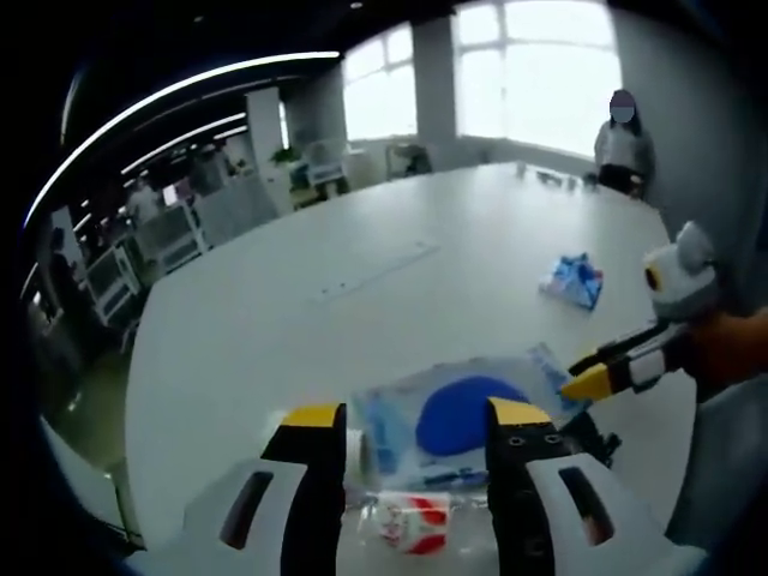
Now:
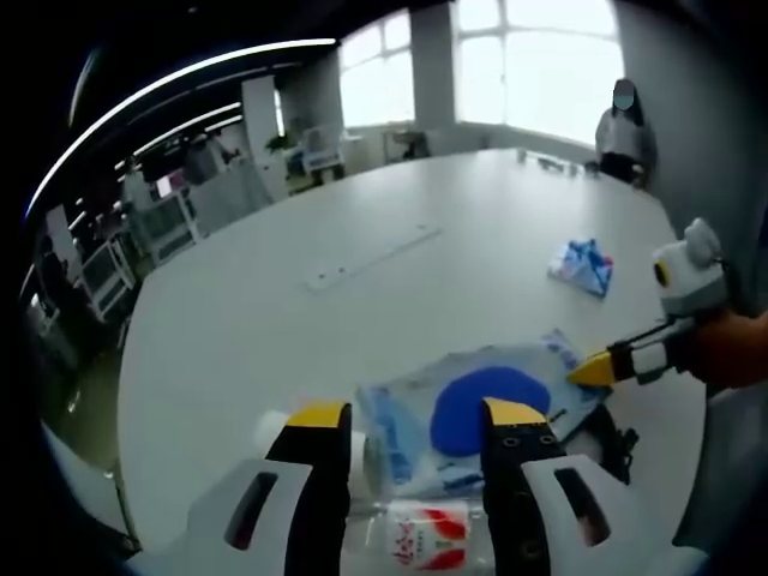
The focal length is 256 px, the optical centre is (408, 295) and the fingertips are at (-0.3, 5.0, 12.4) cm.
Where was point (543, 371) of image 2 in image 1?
[524, 381]
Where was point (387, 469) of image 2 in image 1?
[375, 463]
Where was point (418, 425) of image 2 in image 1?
[405, 426]
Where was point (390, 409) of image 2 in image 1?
[381, 411]
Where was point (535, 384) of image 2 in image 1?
[517, 392]
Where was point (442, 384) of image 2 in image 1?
[429, 390]
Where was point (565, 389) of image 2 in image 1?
[546, 398]
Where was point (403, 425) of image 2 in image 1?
[392, 425]
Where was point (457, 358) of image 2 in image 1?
[446, 368]
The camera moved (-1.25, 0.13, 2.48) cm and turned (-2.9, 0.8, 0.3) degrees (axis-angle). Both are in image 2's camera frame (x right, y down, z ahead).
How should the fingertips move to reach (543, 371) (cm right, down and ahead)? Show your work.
In image 1: (524, 381)
Lens distortion: too large to triangulate
Depth: about 21.4 cm
Right of the camera: about 12.9 cm
Down from the camera: about 7.3 cm
From the fingertips = (right, down, depth) - fingertips = (12.9, 7.3, 21.4) - (-0.3, 5.0, 12.4) = (13.2, 2.3, 9.0) cm
Between the fingers? no
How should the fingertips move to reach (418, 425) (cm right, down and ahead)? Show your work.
In image 1: (405, 426)
Lens distortion: small
Corrected for the turn = (405, 426) rotated by (2.9, -0.8, -0.3) degrees = (402, 410)
Parallax in x = 402 - 418 = -16 px
Pixels from centre = 402 - 408 = -6 px
Depth = (focal length * move right - pixels from centre * move ahead) / parallax = (256 * (-1.25) - (-6) * 2.48) / (-16) = (-320 - (-14.88)) / (-16) = -305.12 / (-16) = 19.1 cm
Right of the camera: about 0.8 cm
Down from the camera: about 10.6 cm
From the fingertips = (right, down, depth) - fingertips = (0.8, 10.6, 19.1) - (-0.3, 5.0, 12.4) = (1.1, 5.6, 6.7) cm
Between the fingers? no
